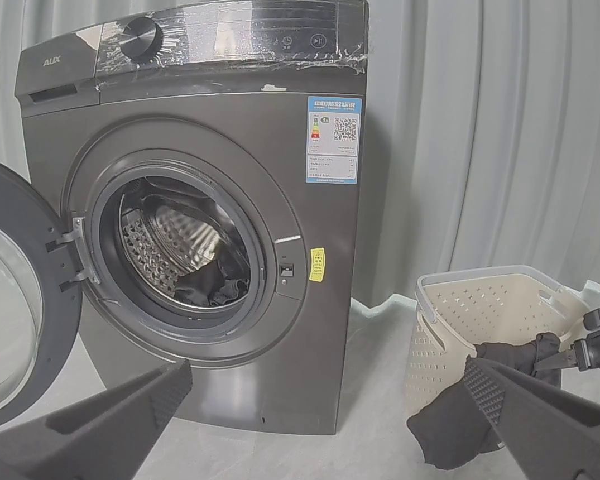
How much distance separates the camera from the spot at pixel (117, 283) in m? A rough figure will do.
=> approximately 0.51 m
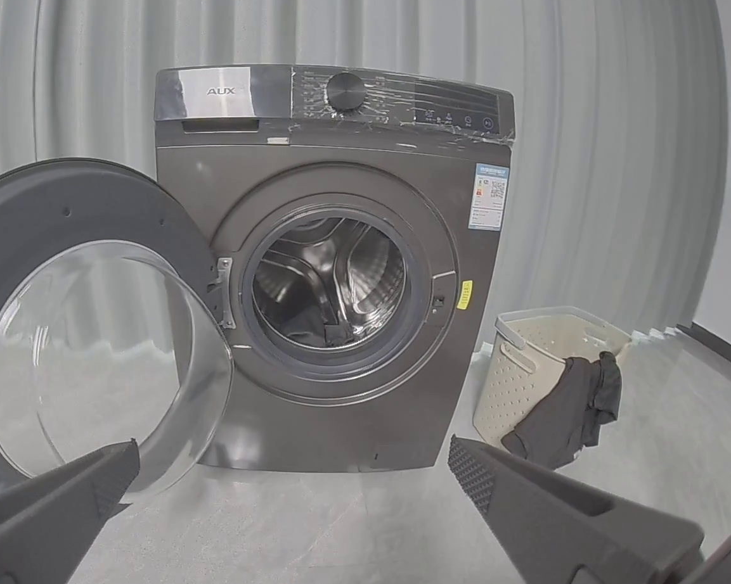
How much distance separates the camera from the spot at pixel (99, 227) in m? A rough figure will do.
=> approximately 0.26 m
